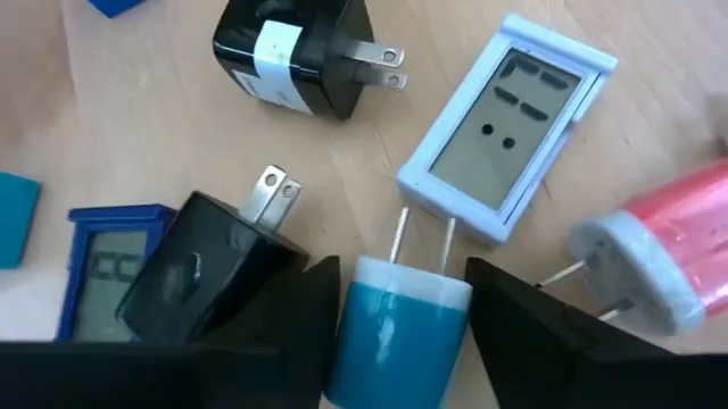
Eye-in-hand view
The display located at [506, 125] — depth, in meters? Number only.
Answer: 0.104
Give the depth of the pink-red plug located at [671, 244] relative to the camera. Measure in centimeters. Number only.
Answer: 7.2
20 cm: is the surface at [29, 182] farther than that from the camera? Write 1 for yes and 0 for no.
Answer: 0
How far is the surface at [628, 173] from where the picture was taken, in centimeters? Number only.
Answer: 10.7
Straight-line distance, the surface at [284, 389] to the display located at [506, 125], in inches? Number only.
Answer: 3.4
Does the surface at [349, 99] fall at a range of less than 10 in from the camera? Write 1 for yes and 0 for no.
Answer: 1
